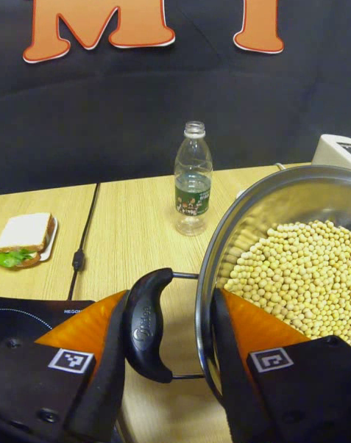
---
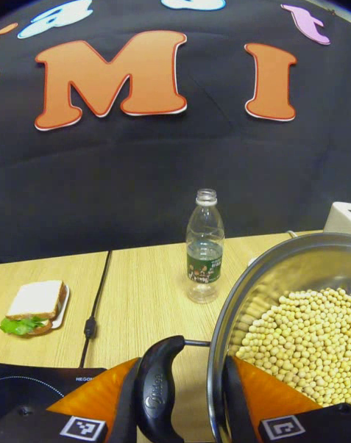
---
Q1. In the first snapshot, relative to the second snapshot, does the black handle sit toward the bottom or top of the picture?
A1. top

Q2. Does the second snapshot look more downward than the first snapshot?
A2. no

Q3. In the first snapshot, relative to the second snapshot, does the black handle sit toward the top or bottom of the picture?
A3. top

